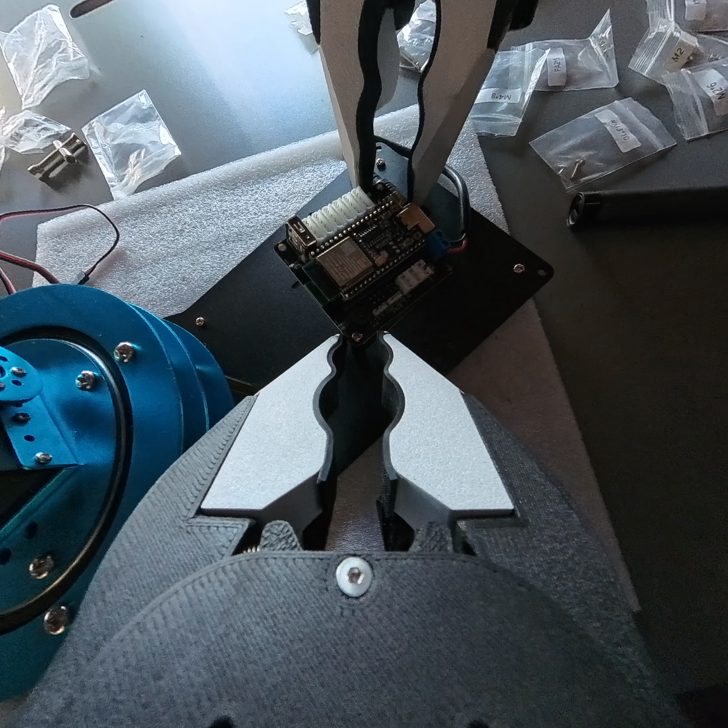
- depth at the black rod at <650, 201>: 15 cm
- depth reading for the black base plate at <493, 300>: 15 cm
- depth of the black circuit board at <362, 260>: 13 cm
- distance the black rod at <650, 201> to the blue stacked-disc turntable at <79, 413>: 25 cm
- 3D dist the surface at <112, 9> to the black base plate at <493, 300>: 44 cm
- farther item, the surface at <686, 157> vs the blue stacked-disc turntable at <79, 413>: the surface at <686, 157>
